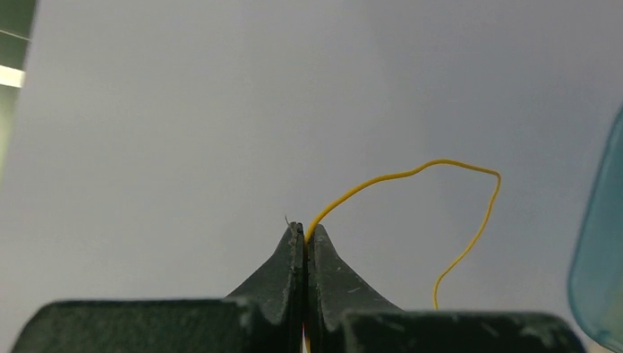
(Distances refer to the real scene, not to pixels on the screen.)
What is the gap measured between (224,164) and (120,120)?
17.3 cm

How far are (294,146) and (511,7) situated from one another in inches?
14.42

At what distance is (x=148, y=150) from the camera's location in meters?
0.59

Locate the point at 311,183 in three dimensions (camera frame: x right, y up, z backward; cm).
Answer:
(0.0, -1.0, -58.6)

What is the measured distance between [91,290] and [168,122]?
0.30m

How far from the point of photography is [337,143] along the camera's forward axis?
22.73 inches

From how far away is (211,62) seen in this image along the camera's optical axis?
0.57m

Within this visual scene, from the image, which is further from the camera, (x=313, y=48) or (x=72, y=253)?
(x=72, y=253)

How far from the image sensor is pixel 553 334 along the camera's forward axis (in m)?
0.03

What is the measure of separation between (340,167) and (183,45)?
11.52 inches

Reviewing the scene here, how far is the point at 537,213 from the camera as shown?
59.3 centimetres

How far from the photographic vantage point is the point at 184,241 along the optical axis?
604 millimetres

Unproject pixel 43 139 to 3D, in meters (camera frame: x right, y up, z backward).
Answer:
(-0.414, 0.057, -0.587)

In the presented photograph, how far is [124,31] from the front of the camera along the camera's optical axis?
1.847 ft

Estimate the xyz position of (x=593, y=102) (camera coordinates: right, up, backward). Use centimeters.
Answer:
(41.4, 10.9, -56.9)

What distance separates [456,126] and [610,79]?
23.3 centimetres

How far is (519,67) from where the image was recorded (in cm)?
56.1

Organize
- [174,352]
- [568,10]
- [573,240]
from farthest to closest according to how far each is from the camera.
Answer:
1. [573,240]
2. [568,10]
3. [174,352]

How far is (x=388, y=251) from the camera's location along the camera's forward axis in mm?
596

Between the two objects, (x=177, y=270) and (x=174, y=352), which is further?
(x=177, y=270)

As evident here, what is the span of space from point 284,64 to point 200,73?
12.6cm

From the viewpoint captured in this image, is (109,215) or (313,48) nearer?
(313,48)

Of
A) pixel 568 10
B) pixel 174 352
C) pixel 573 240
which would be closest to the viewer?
pixel 174 352
